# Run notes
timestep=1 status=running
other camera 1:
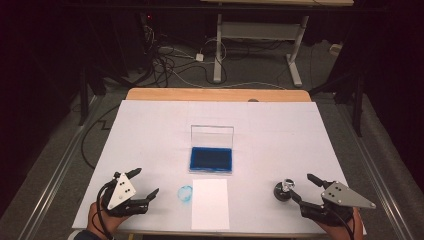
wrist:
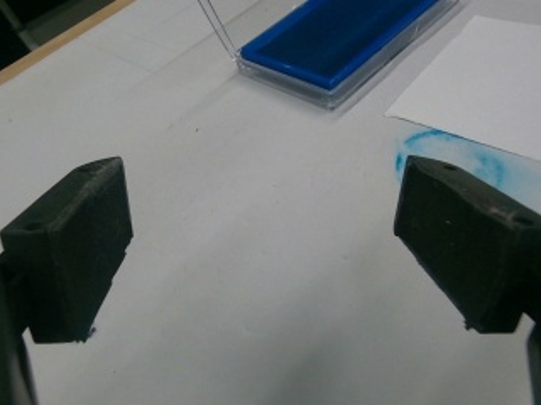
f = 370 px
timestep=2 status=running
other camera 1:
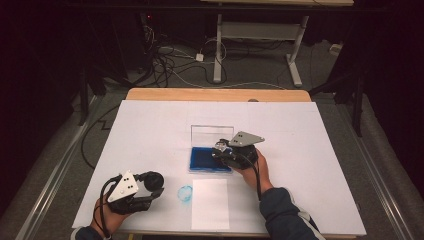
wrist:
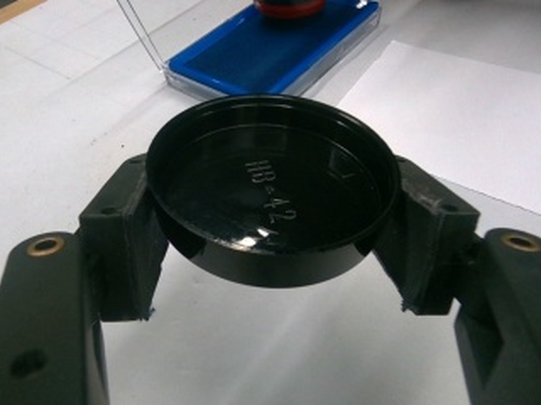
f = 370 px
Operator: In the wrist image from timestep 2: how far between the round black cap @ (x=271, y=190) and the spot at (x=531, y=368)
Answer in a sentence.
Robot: Between the round black cap @ (x=271, y=190) and the spot at (x=531, y=368), the distance is 73 mm.
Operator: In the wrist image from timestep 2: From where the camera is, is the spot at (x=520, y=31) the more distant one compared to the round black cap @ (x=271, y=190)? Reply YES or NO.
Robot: YES.
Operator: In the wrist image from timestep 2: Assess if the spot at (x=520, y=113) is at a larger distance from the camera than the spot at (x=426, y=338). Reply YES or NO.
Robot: YES.
